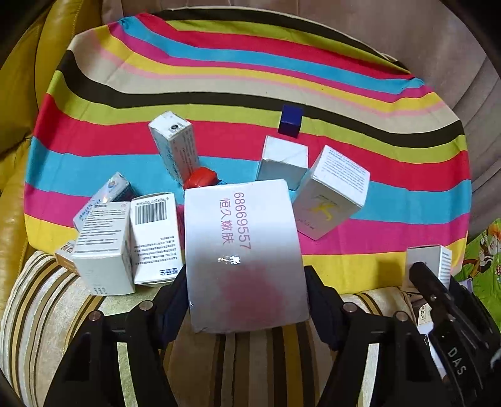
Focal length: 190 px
Suppose the red cap near (200, 178) gets towed away from the small blue block near (291, 121). Which side of the red cap near (200, 178) is at the front, right or left?
A: right
B: left
Answer: B
In the camera image, is it false that the small blue block near (291, 121) isn't on the red cap near (200, 178)'s left?
A: no
B: yes
Answer: A
If the left and right halves of the photo were swapped, would the barcode box near (155, 238) end up in the left half?
A: yes
B: no
Answer: B
